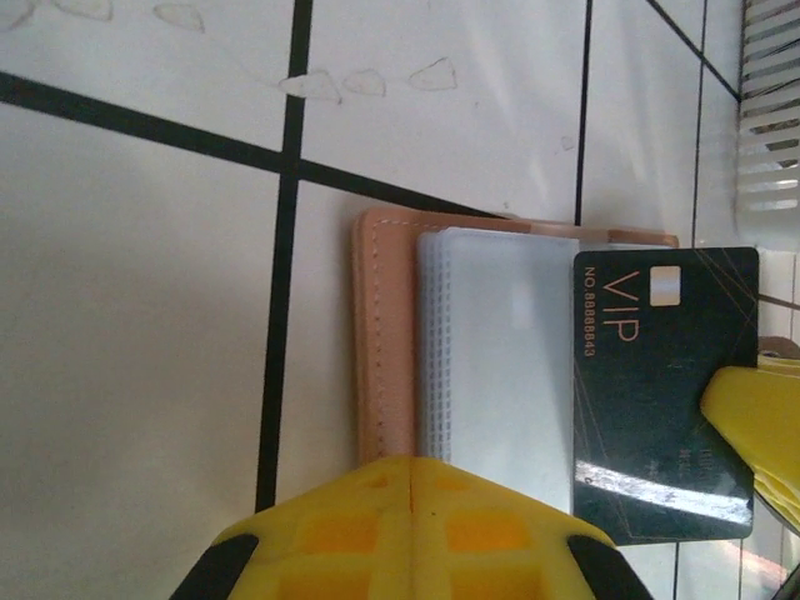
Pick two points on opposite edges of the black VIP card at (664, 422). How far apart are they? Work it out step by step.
Physical size ~ 8.5 cm
Endpoints: (664, 542), (666, 249)
Size in pixels = sqrt((666 - 664)**2 + (542 - 249)**2) = 293 px
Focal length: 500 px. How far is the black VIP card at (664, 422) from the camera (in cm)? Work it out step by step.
Depth = focal length * physical size / size in pixels = 500 * 8.5 / 293 = 14.5 cm
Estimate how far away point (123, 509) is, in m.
0.073
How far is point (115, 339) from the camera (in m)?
0.072
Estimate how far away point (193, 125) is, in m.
0.078
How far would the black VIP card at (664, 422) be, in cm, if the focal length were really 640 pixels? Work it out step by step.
Depth = focal length * physical size / size in pixels = 640 * 8.5 / 293 = 18.6 cm
